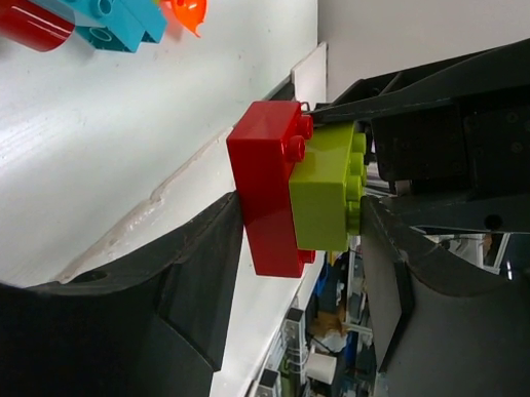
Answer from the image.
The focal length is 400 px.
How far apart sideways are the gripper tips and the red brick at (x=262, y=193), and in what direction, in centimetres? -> 1.6 cm left.
